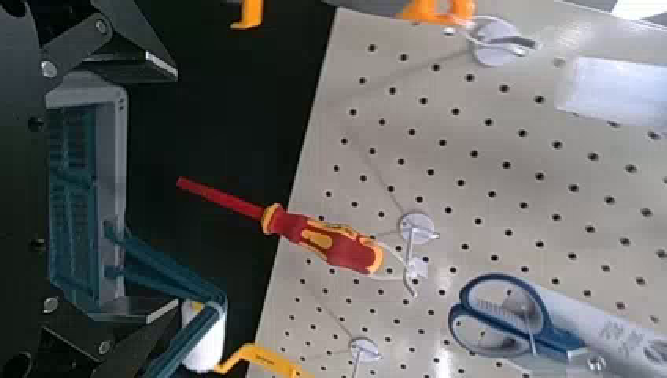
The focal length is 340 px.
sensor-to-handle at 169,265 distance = 298 millimetres.
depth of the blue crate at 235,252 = Not visible.
